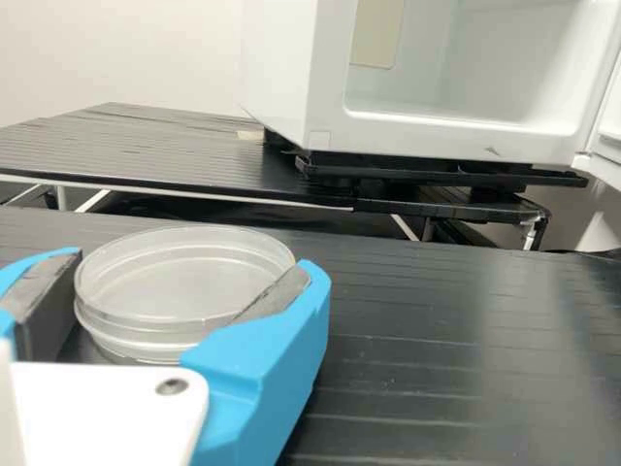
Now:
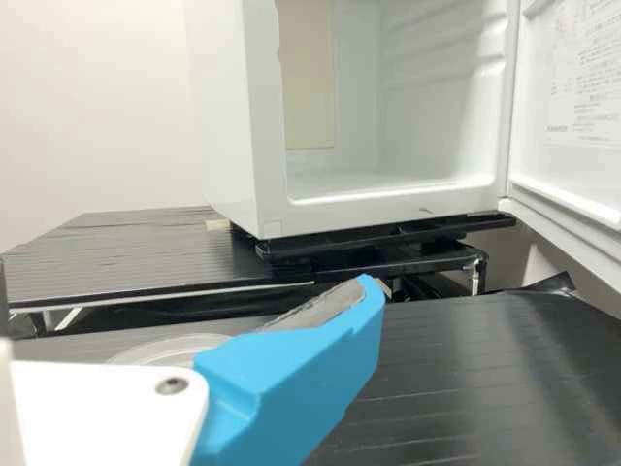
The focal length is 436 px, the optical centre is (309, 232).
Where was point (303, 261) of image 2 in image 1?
[343, 184]
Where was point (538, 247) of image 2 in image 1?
[604, 216]
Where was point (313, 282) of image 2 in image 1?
[352, 208]
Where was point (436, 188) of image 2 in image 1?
[509, 128]
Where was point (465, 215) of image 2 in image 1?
[530, 165]
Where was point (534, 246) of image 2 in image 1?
[599, 214]
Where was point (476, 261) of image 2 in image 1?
[537, 218]
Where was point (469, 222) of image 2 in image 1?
[533, 174]
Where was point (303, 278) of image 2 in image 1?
[341, 202]
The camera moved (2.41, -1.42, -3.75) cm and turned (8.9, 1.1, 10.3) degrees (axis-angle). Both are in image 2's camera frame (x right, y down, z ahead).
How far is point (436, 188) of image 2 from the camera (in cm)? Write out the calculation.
In image 1: (509, 128)
Lens distortion: small
With the camera's turn undone = (509, 128) rotated by (-8.9, -1.1, -10.3) degrees = (478, 166)
Shift in x = 478 - 436 = 42 px
Pixels from centre = 478 - 309 = 169 px
Depth = (focal length × move right - pixels from centre × move ahead) / shift = (436 × 2.41 - 169 × (-3.75)) / 42 = (1050.76 - (-633.75)) / 42 = 1684.51 / 42 = 40.1 cm
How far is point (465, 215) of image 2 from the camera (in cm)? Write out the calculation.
In image 1: (530, 165)
Lens distortion: small
With the camera's turn undone = (530, 165) rotated by (-8.9, -1.1, -10.3) degrees = (507, 197)
Shift in x = 507 - 465 = 42 px
Pixels from centre = 507 - 309 = 198 px
Depth = (focal length × move right - pixels from centre × move ahead) / shift = (436 × 2.41 - 198 × (-3.75)) / 42 = (1050.76 - (-742.5)) / 42 = 1793.26 / 42 = 42.7 cm
